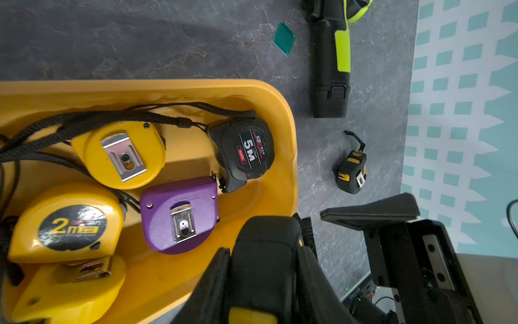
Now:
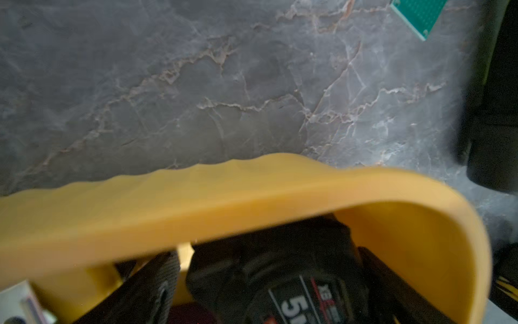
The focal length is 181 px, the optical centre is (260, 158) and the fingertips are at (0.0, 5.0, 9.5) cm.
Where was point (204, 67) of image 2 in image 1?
[197, 58]
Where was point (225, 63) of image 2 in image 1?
[206, 57]
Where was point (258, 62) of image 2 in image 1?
[219, 58]
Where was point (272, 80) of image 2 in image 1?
[226, 67]
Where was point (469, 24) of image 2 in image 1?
[304, 52]
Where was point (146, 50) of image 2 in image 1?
[172, 48]
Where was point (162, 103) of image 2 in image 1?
[178, 72]
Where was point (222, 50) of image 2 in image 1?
[204, 51]
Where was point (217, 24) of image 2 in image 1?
[202, 41]
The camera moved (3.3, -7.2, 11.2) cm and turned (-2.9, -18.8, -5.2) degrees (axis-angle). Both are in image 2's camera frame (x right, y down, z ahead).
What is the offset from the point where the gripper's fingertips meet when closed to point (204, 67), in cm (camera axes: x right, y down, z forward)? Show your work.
In image 1: (197, 58)
Lens distortion: small
Corrected for the turn = (197, 58) rotated by (2.9, 18.8, 5.2) degrees = (267, 48)
Parallax in x = 267 - 204 = 63 px
Pixels from centre = 267 - 260 = 7 px
Depth = (focal length · move right - pixels from centre · move ahead) / parallax = (181 · 3.3 - 7 · 11.2) / 63 = (597.3 - 78.4) / 63 = 518.9 / 63 = 8.2 cm
Right of the camera ≈ -2.5 cm
Down from the camera ≈ -3.9 cm
From the fingertips = (right, down, depth) - fingertips = (-2.5, -3.9, 8.2) - (0.0, 5.0, 9.5) = (-2.5, -8.9, -1.3) cm
Between the fingers? no
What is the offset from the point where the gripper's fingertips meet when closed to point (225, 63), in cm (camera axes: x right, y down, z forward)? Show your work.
In image 1: (206, 57)
Lens distortion: small
Corrected for the turn = (206, 57) rotated by (2.9, 18.8, 5.2) degrees = (276, 47)
Parallax in x = 276 - 225 = 51 px
Pixels from centre = 276 - 260 = 16 px
Depth = (focal length · move right - pixels from centre · move ahead) / parallax = (181 · 3.3 - 16 · 11.2) / 51 = (597.3 - 179.2) / 51 = 418.1 / 51 = 8.2 cm
Right of the camera ≈ -1.6 cm
Down from the camera ≈ -4.0 cm
From the fingertips = (right, down, depth) - fingertips = (-1.6, -4.0, 8.2) - (0.0, 5.0, 9.5) = (-1.6, -9.0, -1.3) cm
Between the fingers? no
